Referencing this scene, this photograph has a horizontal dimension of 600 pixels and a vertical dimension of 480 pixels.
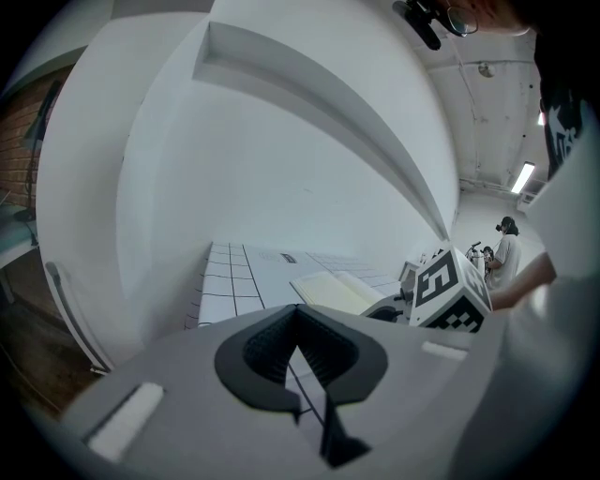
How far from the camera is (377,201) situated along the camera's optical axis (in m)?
0.86

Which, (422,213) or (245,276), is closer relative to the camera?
(245,276)

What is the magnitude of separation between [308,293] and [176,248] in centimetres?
49.0

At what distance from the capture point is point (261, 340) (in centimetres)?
6.1

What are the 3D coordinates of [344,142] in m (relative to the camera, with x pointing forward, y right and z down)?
(0.616, 0.232, -0.487)

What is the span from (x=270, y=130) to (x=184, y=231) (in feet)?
1.60

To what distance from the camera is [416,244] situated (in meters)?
1.54

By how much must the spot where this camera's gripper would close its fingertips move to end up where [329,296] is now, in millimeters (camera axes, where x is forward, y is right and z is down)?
(237, 72, 99)

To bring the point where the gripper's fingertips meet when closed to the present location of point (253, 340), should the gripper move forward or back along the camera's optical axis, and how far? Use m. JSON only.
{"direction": "back", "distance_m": 0.053}

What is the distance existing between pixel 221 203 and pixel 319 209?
424 millimetres

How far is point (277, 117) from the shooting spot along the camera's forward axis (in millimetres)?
450

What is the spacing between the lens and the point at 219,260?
370mm

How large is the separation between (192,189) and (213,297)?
38.5 centimetres

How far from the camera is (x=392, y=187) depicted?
91.7 centimetres

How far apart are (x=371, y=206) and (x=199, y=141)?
953 millimetres

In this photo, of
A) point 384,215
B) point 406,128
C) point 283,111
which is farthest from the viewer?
point 384,215

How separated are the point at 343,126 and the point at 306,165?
1.050 ft

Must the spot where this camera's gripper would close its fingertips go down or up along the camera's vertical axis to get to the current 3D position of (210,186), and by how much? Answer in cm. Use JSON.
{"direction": "up", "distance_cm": 23.4}

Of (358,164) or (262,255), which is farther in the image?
(358,164)

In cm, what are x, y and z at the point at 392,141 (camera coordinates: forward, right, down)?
(62.0, 53.0, -55.1)

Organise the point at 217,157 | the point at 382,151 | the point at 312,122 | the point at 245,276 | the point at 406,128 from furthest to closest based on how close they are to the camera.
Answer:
1. the point at 382,151
2. the point at 406,128
3. the point at 312,122
4. the point at 217,157
5. the point at 245,276

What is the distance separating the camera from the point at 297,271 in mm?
456

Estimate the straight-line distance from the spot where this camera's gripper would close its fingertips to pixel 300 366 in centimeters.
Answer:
12.0

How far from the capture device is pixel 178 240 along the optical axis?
0.42 m

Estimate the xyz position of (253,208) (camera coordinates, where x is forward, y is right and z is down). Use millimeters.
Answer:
(522, -172, -114)

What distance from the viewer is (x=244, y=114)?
395 millimetres

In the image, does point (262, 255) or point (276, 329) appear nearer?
point (276, 329)
